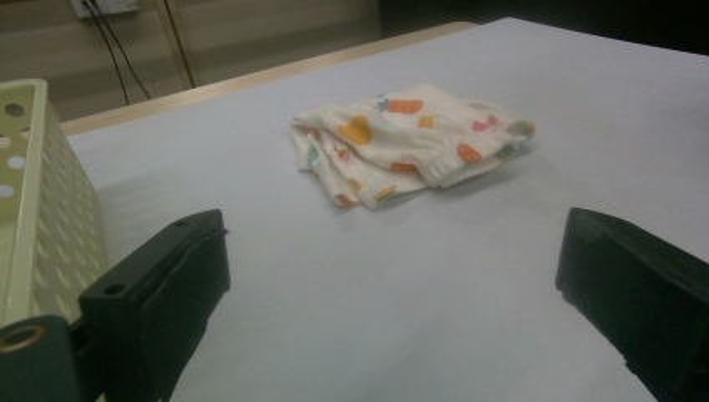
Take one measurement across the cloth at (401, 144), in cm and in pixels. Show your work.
Actual size ≈ 17.2 cm
Edge pixels: (300, 165), (519, 120)
Size in pixels = √((519 − 300)² + (165 − 120)²) = 224 px
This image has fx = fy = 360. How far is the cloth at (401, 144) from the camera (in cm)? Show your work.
Depth = focal length × actual size ÷ size in pixels = 360 × 17.2 ÷ 224 = 27.6 cm
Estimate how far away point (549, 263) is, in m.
0.20
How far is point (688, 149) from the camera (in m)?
0.28
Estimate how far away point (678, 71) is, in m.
0.40
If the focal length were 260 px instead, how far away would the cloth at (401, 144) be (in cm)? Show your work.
Depth = focal length × actual size ÷ size in pixels = 260 × 17.2 ÷ 224 = 20.0 cm
